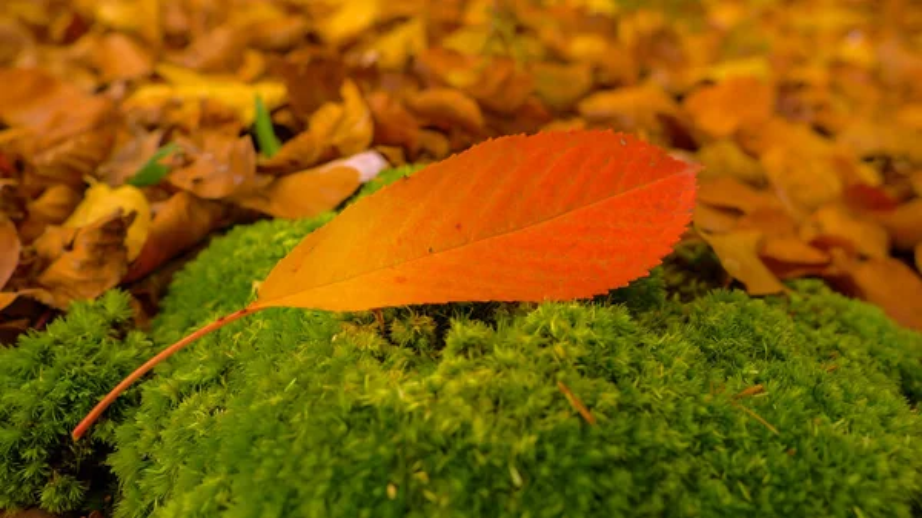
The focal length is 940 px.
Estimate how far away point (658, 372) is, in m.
0.164
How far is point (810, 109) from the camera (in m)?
0.351
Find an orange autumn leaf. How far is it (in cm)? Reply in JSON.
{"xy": [487, 232], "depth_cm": 17.2}
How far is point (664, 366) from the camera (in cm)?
16.7
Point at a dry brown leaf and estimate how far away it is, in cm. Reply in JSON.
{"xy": [303, 192], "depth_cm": 24.2}
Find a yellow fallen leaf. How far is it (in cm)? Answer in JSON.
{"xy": [208, 89], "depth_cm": 29.7}
